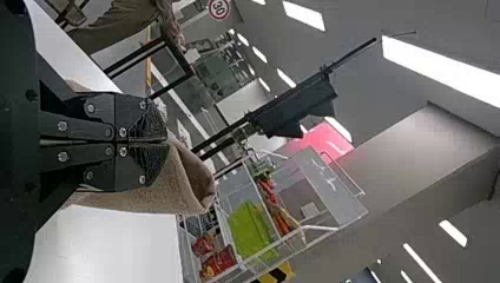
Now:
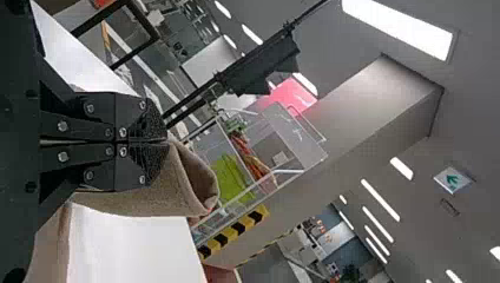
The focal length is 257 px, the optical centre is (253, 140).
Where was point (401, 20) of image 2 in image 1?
[453, 67]
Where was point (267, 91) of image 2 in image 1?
[299, 134]
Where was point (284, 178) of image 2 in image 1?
[315, 236]
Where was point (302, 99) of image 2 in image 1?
[336, 146]
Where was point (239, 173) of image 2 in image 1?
[263, 225]
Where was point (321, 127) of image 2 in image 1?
[358, 179]
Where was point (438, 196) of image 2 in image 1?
out of view
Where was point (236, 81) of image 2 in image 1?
[267, 122]
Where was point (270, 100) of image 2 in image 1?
[302, 145]
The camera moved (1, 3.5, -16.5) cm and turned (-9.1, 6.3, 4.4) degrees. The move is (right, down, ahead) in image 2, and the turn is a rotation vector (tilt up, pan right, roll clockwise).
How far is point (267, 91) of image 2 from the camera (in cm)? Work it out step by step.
Match in image 1: (299, 134)
Lens distortion: small
Corrected for the turn = (299, 134) rotated by (9.1, -6.3, -4.4) degrees = (269, 91)
Shift in x = 269 - 267 = 2 px, too small to triangulate
Estimated depth ~ 250.8 cm
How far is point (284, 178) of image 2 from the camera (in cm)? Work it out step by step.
Match in image 1: (315, 236)
Lens distortion: small
Corrected for the turn = (315, 236) rotated by (9.1, -6.3, -4.4) degrees = (289, 187)
Shift in y = 187 - 178 = 9 px, too small to triangulate
Estimated depth ~ 233.3 cm
